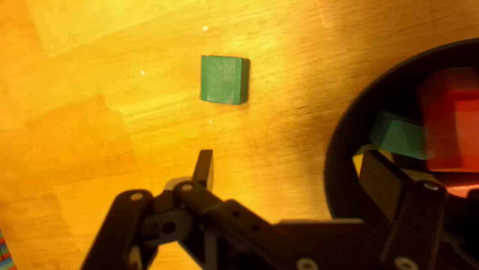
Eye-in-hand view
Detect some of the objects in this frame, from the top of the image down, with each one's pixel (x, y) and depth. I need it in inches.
green cube: [225, 80], 9.3 in
red block: [451, 84], 7.1 in
black bowl: [394, 92], 8.3 in
red block: [451, 128], 6.3 in
green cube: [392, 133], 7.7 in

